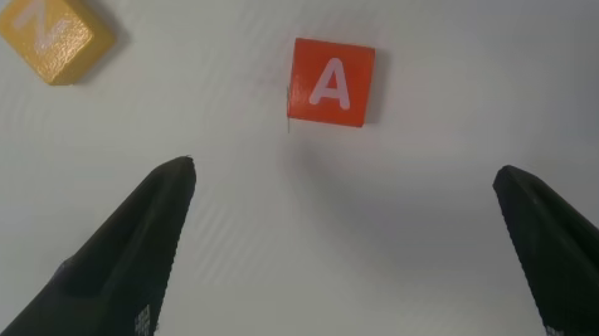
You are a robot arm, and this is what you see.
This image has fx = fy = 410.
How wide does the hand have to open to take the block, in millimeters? 30 mm.
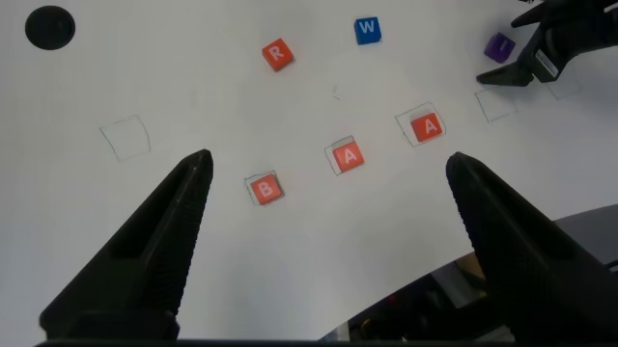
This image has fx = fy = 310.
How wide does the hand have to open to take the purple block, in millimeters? 33 mm.
